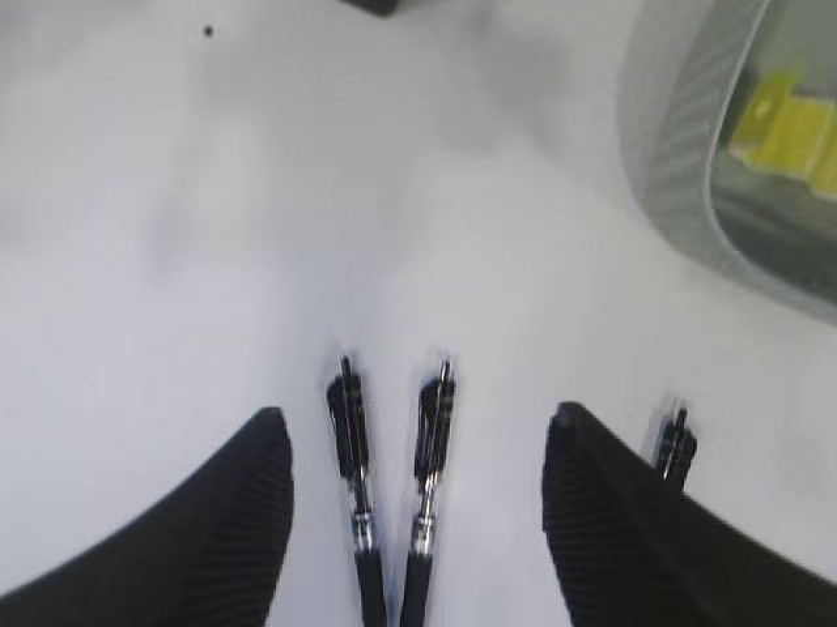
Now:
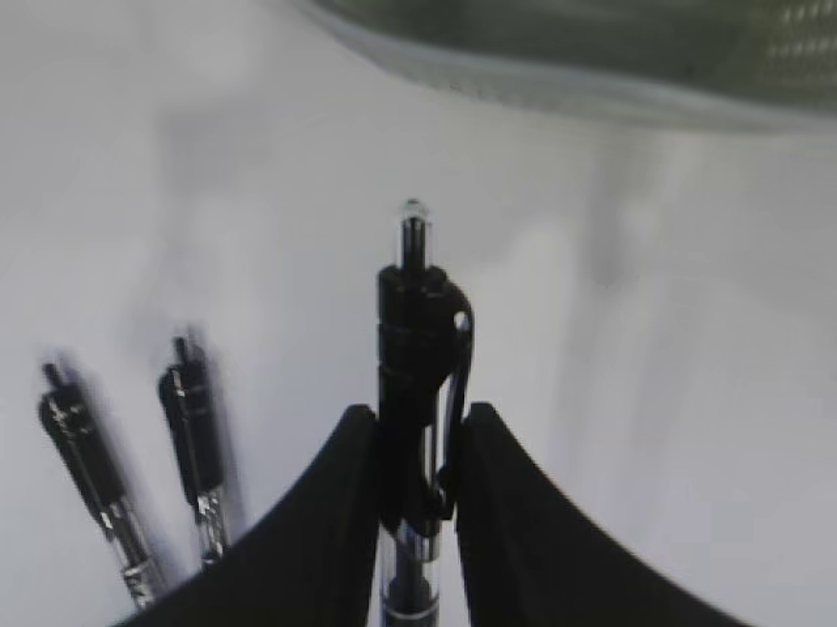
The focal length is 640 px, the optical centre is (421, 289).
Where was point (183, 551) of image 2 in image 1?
[393, 511]
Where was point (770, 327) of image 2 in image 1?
out of view
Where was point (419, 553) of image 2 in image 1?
moved
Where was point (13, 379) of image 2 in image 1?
[302, 358]
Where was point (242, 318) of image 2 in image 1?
[487, 352]
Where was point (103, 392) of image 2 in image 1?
[369, 382]
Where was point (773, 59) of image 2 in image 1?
out of view
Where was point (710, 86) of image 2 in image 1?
out of view
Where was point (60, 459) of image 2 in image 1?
[321, 424]
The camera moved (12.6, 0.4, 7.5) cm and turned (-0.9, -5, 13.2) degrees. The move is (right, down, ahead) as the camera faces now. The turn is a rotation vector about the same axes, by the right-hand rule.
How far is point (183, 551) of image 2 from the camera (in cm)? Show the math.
Same point in image 1: (393, 511)
Lens distortion: small
Corrected for the turn = (393, 511) rotated by (0.9, 5, -13.2) degrees = (499, 495)
Disparity in x = 499 - 183 = 316 px
Pixels from centre = 499 - 421 = 78 px
Depth = (focal length * move right - pixels from centre * move ahead) / disparity = (640 * 12.6 - 78 * 7.5) / 316 = (8064 - 585) / 316 = 7479 / 316 = 23.7 cm
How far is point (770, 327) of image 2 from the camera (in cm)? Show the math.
Same point in image 1: out of view, so can't triangulate
Depth: about 21.5 cm
